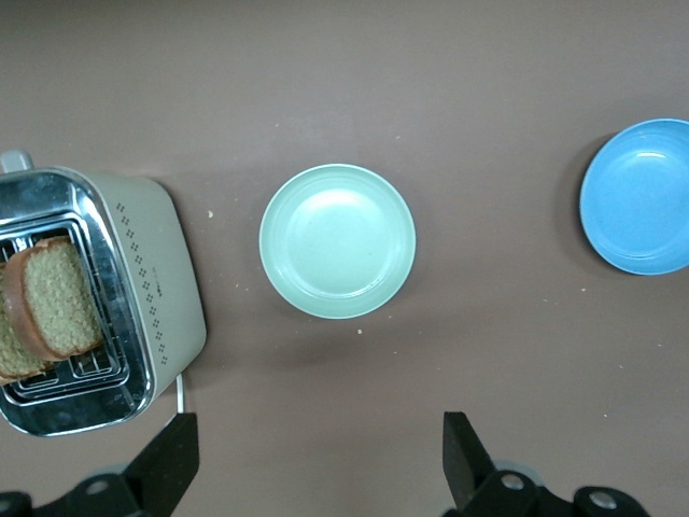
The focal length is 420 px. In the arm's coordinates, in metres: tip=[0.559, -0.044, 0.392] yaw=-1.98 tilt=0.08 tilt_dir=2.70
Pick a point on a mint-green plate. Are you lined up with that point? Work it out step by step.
Mint-green plate: at (337, 241)
Spot straight below the gripper: (340, 258)
Gap right in the picture ≈ -0.005 m
Gap up in the picture ≈ 0.023 m
Picture right, in the arm's axes = (cos(yaw), sin(yaw)) = (cos(-1.98), sin(-1.98)) = (-0.398, -0.917)
Picture up, in the arm's axes = (-sin(yaw), cos(yaw)) = (0.917, -0.398)
Move = gap right · picture right + gap up · picture up = -0.005 · (-0.398, -0.917) + 0.023 · (0.917, -0.398) = (0.023, -0.005) m
Goal = tip + move = (0.559, -0.044) + (0.023, -0.005) = (0.582, -0.049) m
Length of the move = √(0.023² + (-0.005)²) = 0.024 m
Lined up (within 0.02 m)? 0.024 ≥ 0.02, so no
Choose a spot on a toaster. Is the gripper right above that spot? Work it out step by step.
Toaster: at (162, 291)
Spot straight below the gripper: (340, 258)
Gap right in the picture ≈ -0.191 m
Gap up in the picture ≈ -0.013 m
Picture right, in the arm's axes = (cos(yaw), sin(yaw)) = (cos(-1.98), sin(-1.98)) = (-0.398, -0.917)
Picture up, in the arm's axes = (-sin(yaw), cos(yaw)) = (0.917, -0.398)
Move = gap right · picture right + gap up · picture up = -0.191 · (-0.398, -0.917) + (-0.013) · (0.917, -0.398) = (0.064, 0.180) m
Goal = tip + move = (0.559, -0.044) + (0.064, 0.180) = (0.623, 0.136) m
Length of the move = √(0.064² + 0.180²) = 0.191 m
Lined up (within 0.02 m)? 0.191 ≥ 0.02, so no
